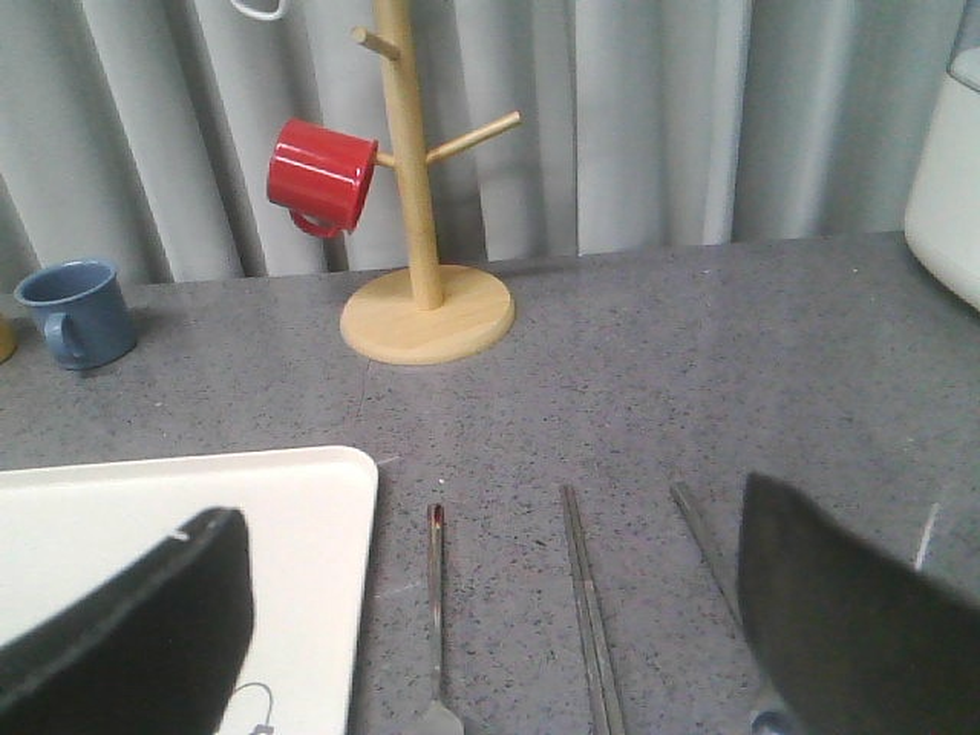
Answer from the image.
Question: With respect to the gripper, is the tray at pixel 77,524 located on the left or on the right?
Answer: left

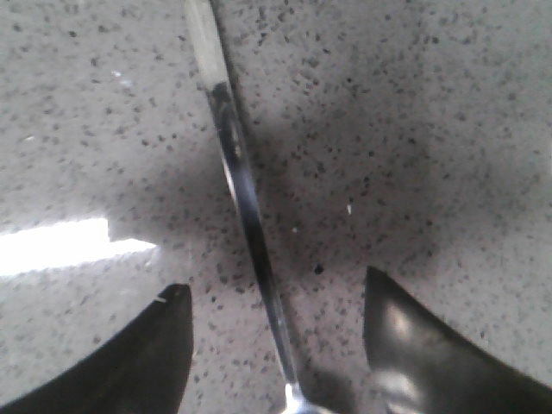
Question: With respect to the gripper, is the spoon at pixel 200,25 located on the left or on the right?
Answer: left

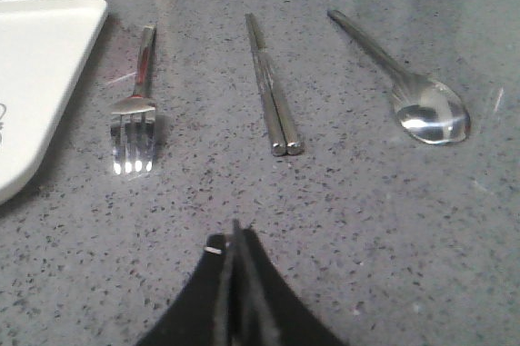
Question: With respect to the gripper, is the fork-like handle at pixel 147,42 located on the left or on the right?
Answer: left

